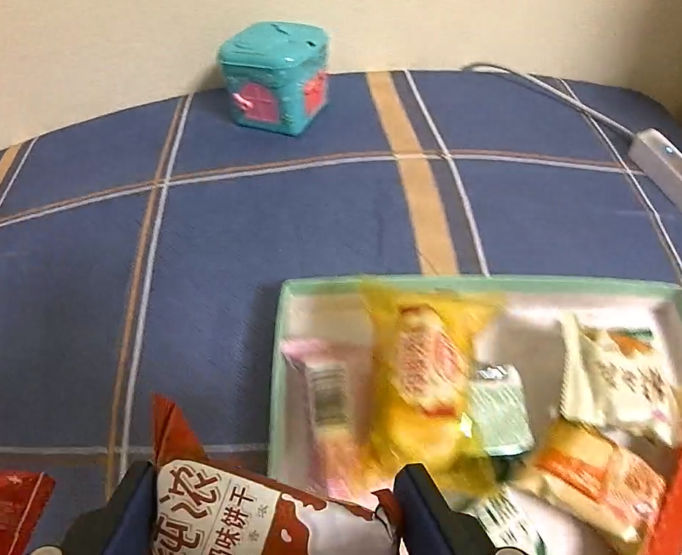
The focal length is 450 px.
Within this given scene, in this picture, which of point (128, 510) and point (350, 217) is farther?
point (350, 217)

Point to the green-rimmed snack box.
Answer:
[485, 281]

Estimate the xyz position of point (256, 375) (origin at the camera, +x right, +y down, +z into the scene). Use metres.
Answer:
(-0.050, 0.059, 0.262)

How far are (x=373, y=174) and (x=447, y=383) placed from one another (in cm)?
22.6

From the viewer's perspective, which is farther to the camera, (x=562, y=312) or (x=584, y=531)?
(x=562, y=312)

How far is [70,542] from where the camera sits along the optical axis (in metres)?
0.065

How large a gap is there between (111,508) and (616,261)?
1.209ft

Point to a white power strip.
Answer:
(679, 178)

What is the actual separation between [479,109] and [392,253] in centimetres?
22.1

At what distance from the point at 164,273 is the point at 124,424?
11.3 cm

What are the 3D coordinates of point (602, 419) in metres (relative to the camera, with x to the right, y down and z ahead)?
(0.143, 0.068, 0.204)

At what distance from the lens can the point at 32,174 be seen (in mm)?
397

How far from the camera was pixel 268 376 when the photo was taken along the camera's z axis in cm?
26.2

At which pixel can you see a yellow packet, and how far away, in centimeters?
[426,376], 17.7 centimeters

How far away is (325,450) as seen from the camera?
0.202 meters

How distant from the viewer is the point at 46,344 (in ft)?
0.902

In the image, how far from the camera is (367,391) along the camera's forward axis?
0.713 ft

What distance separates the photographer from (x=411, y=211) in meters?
0.338

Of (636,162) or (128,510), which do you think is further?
(636,162)

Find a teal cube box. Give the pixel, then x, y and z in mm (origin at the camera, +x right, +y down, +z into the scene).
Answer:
(276, 79), at (-47, -166, 347)

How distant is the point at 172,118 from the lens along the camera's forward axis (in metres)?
0.430
